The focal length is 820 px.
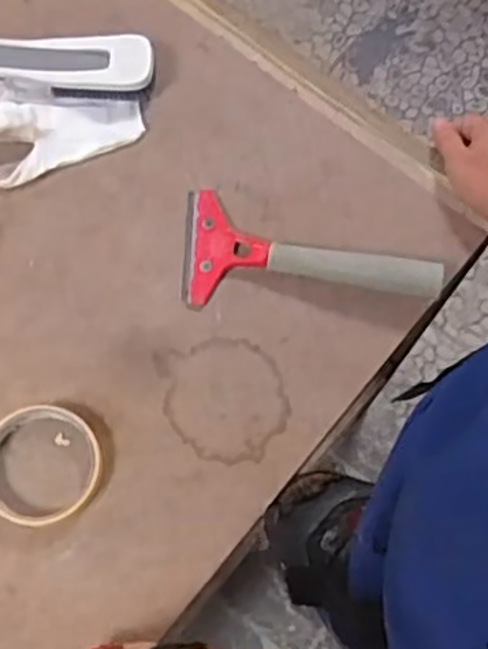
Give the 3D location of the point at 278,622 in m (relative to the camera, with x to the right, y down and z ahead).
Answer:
(0.056, 0.484, 1.335)

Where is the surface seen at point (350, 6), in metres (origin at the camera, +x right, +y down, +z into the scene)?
(0.223, -0.666, 1.706)

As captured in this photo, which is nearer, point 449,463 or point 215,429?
point 449,463

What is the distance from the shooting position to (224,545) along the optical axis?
609 mm

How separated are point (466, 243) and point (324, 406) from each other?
18.5 cm

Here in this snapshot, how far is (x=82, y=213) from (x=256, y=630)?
0.887 metres

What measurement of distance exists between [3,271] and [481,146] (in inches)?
16.05

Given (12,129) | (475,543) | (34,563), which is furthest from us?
(12,129)

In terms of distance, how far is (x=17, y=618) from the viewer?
0.590m

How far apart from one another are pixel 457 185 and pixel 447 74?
109.5cm

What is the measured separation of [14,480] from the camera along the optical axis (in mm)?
615

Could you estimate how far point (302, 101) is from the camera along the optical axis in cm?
72.2

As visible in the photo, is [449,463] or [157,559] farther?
[157,559]

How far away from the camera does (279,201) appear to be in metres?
0.688

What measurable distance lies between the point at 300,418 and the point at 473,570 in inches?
14.85

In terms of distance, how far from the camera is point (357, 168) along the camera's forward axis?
0.700 metres

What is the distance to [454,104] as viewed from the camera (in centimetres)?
166.8

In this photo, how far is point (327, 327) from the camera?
0.667 m

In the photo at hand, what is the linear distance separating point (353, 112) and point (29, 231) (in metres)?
0.299

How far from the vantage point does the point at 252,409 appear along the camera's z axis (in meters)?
0.642

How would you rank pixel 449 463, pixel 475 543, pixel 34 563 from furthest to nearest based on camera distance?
pixel 34 563
pixel 449 463
pixel 475 543

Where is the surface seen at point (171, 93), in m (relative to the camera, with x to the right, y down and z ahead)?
(-0.064, -0.206, 0.728)

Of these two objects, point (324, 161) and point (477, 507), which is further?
point (324, 161)
